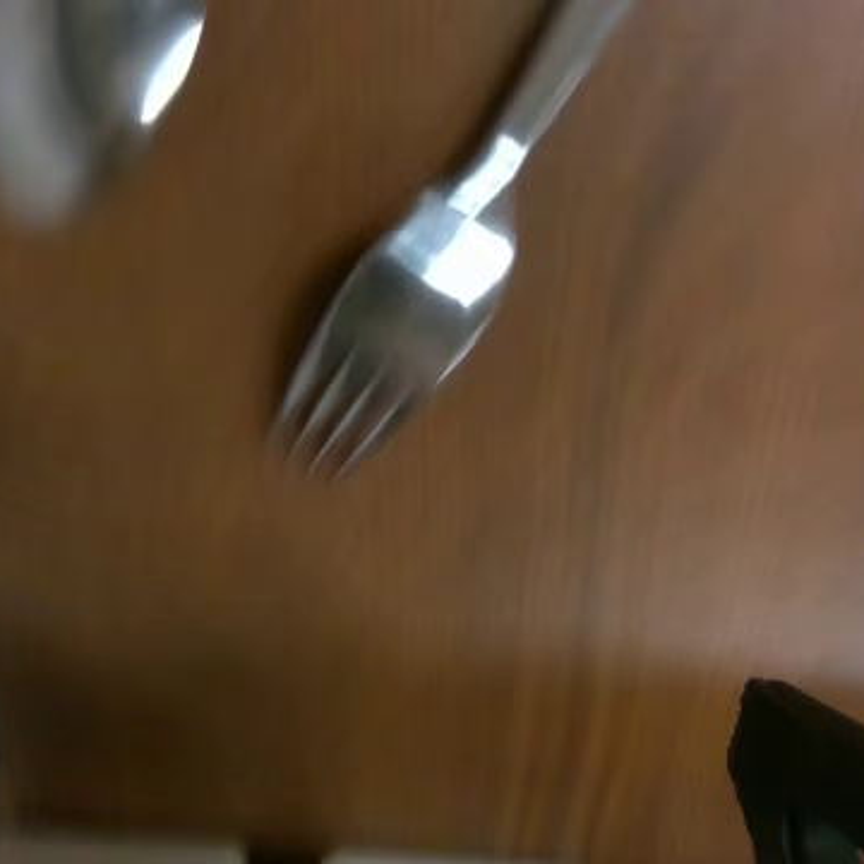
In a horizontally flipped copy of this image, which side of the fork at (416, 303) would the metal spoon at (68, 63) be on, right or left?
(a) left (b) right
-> b
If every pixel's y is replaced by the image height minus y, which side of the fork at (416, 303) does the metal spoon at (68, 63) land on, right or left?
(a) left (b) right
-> a
